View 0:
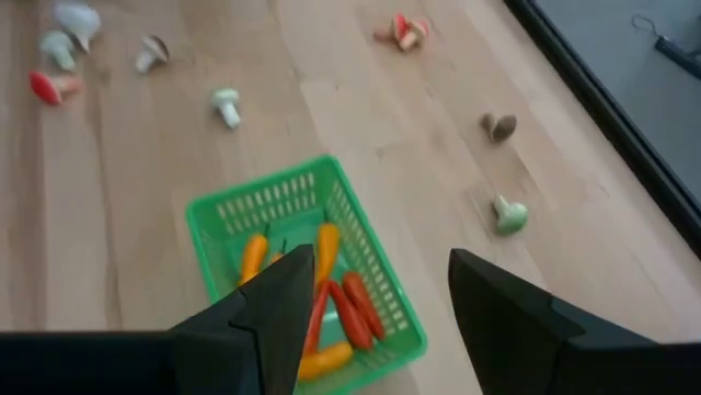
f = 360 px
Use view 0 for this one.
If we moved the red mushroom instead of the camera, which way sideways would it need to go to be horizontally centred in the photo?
Right

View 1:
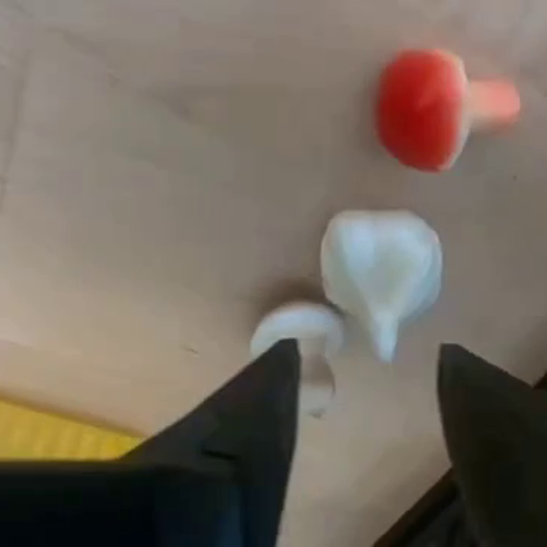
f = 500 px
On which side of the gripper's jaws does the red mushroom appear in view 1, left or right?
Right

